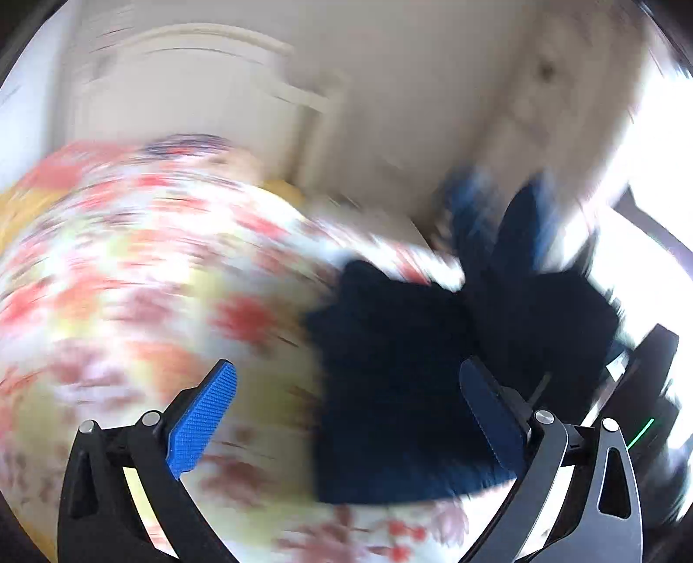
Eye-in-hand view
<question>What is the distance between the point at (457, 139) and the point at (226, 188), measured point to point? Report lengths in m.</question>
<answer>1.125 m.</answer>
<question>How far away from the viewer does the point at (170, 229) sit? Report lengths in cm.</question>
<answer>28.8 cm.</answer>
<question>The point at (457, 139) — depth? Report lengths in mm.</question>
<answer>1095 mm.</answer>
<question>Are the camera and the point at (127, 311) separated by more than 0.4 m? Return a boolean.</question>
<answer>False</answer>
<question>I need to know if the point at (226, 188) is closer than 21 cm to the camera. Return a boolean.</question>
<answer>False</answer>
